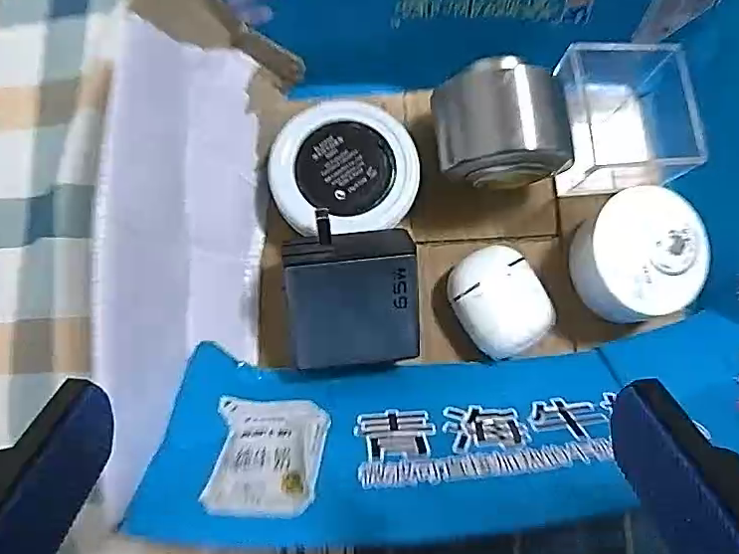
Width-wise, the dark grey rectangular power adapter comes in at 51 mm.
The estimated depth of the dark grey rectangular power adapter from the camera is 236 mm.
